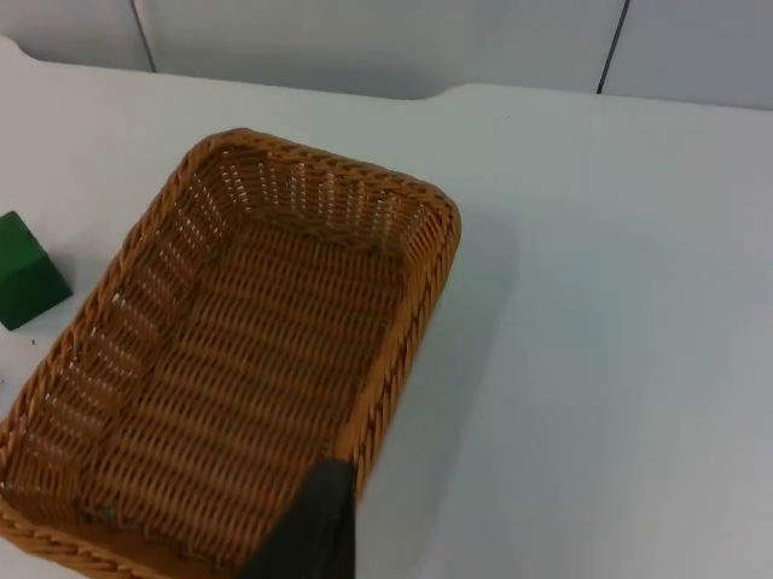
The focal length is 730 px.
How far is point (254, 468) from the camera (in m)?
0.444
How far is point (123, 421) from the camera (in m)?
0.459
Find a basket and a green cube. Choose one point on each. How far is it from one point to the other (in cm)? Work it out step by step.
Basket: at (419, 311), depth ≈ 44.2 cm
Green cube: at (27, 286), depth ≈ 48.5 cm
Difference in the image plane ≈ 25.5 cm
Depth difference = 48.5 - 44.2 = 4.3 cm
Straight-line distance = √(difference in the image plane² + depth difference²) = √(25.5² + 4.3²) = 25.9 cm
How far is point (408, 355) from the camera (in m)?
0.427
